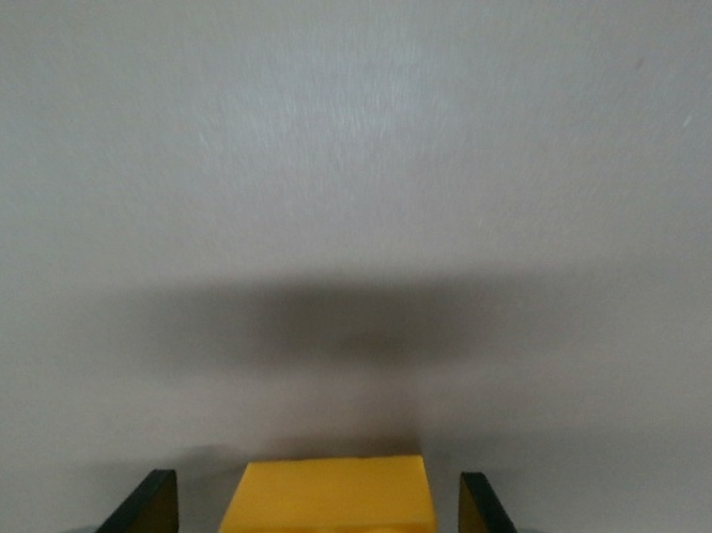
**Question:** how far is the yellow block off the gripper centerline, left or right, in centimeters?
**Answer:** 0.3 centimetres to the right

